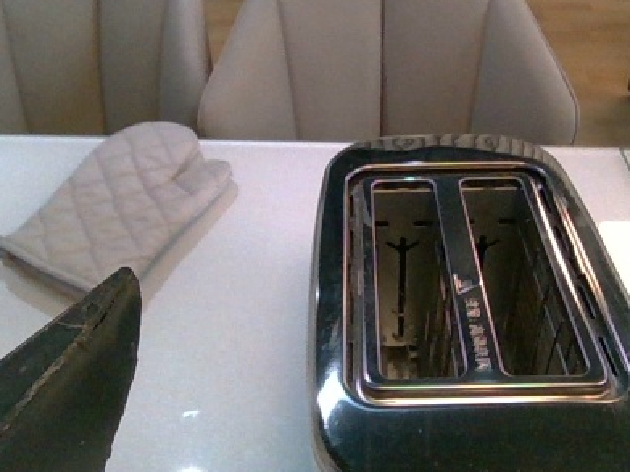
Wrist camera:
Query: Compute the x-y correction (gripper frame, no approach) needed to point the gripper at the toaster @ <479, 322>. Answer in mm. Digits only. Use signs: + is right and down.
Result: 54, 157
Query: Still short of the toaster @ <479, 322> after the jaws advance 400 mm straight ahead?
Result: no
